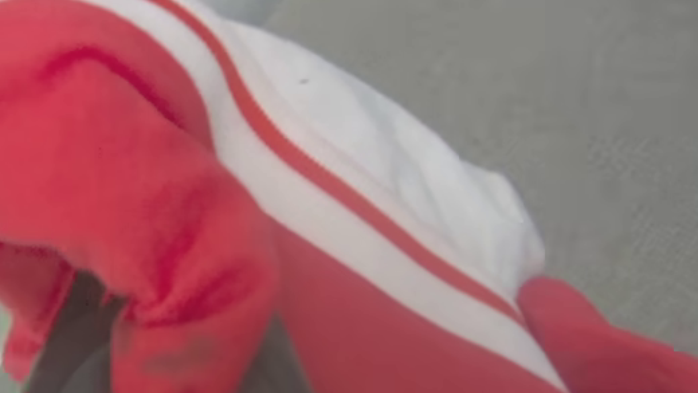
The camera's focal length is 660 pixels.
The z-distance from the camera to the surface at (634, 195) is forty-three centimetres.
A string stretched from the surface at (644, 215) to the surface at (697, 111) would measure eight centimetres.
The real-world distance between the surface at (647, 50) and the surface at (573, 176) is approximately eleven centimetres.
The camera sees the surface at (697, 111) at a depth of forty-five centimetres.
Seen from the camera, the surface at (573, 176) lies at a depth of forty-four centimetres.
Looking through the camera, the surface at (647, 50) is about forty-seven centimetres away.
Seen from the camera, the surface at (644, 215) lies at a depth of forty-two centimetres.
